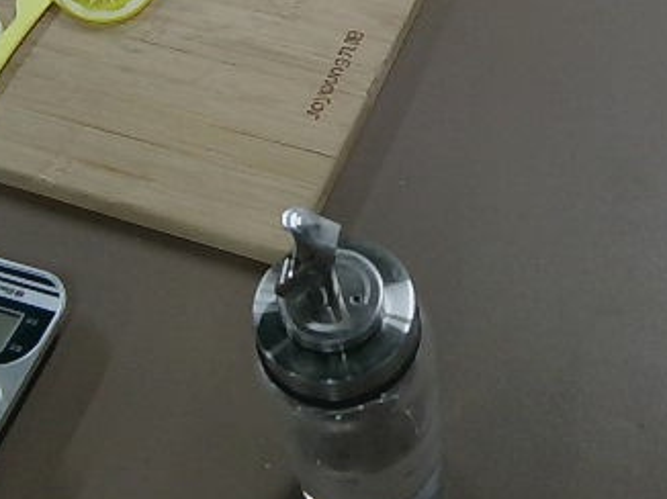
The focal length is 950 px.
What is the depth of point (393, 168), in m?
0.523
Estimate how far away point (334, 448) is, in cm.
31.0
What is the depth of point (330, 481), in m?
0.332
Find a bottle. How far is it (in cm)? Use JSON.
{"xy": [342, 342], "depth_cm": 27.9}
